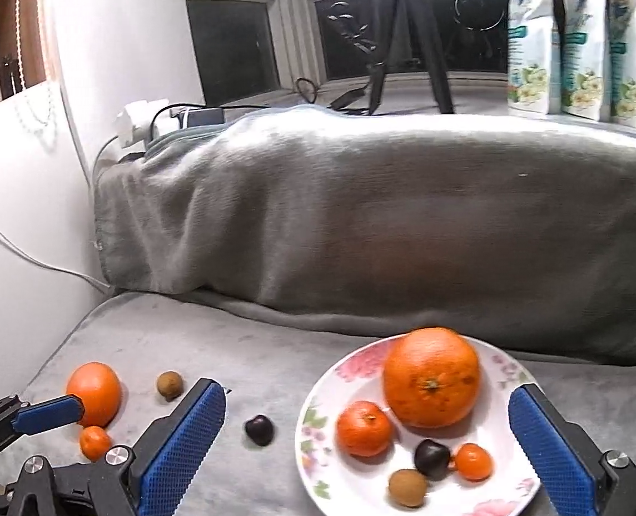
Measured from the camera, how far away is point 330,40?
0.935 m

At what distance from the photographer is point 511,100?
32.9 cm

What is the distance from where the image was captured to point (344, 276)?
30.6 centimetres

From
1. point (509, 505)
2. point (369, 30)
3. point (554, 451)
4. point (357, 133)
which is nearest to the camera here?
point (554, 451)

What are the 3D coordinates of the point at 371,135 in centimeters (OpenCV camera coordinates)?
(3.7, -9.2, 24.1)

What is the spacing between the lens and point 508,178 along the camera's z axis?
0.658 feet

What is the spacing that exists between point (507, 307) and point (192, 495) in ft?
0.999

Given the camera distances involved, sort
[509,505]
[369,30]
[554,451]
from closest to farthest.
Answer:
[554,451]
[509,505]
[369,30]

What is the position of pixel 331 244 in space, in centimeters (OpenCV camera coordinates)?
(1.1, -1.1, 28.7)

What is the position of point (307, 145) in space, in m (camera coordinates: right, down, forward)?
(-0.010, -0.089, 0.263)

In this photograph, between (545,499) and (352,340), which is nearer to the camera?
(545,499)

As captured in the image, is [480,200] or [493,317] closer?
[480,200]

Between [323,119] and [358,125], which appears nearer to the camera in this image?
[358,125]

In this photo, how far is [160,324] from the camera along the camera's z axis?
42.0cm

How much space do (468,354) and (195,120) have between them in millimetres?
383

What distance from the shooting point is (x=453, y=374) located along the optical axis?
0.657 feet

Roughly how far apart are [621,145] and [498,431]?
0.225 meters

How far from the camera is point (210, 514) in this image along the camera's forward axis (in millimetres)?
197

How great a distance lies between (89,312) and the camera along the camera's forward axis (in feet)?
1.578

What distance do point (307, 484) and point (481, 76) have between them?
987 mm

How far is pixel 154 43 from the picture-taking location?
0.519 metres

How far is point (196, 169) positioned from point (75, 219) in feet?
1.031

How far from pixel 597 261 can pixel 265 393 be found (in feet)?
0.986
